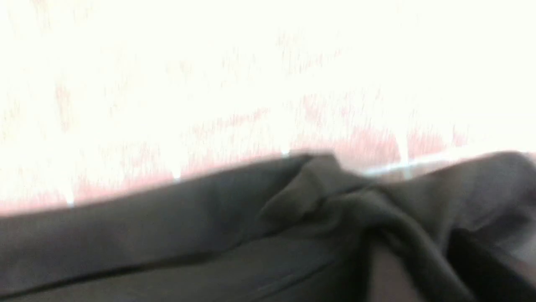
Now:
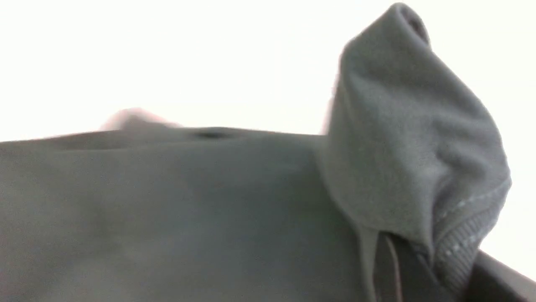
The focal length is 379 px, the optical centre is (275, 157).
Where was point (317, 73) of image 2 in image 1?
[303, 21]
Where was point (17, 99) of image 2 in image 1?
out of view
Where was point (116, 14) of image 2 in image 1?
out of view
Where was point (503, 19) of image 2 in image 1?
out of view
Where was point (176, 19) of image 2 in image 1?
out of view
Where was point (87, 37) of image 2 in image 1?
out of view
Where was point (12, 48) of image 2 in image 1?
out of view
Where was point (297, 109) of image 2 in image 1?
[259, 107]
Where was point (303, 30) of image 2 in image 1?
out of view
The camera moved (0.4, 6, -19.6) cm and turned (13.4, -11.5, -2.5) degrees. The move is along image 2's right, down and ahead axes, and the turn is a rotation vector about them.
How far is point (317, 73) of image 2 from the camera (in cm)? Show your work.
Same point in image 1: (303, 21)
Lens distortion: small
Corrected for the turn = (303, 21) rotated by (-13.4, 11.5, 2.5) degrees = (382, 115)
Shift in x = 382 - 317 = 65 px
Pixels from centre = 382 - 275 = 107 px
Depth = (focal length × move right - pixels from centre × move ahead) / shift = (379 × 0.4 - 107 × (-19.6)) / 65 = (151.6 - (-2097.2)) / 65 = 2248.8 / 65 = 34.6 cm
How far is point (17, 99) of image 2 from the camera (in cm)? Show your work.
Same point in image 1: out of view, so can't triangulate
Estimated depth ≈ 41.8 cm
